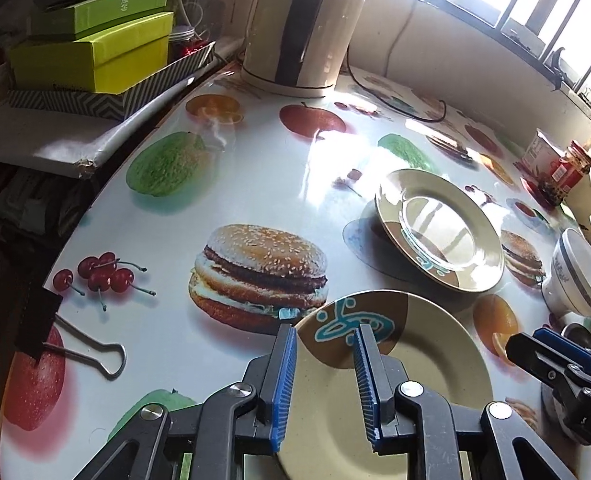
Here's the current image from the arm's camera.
In camera coordinates, pixel (98,188) has a depth of 27.2 cm.
Depth comparison of pixel (453,117) and pixel (432,185): the farther is pixel (453,117).
Between pixel (399,296) and pixel (534,327), the more distant from the lens is pixel (534,327).
Between pixel (90,231) and pixel (503,163), the greater distance from the camera belongs to pixel (503,163).
Pixel (98,188) and pixel (399,296) sit about 31.6 cm from each other.
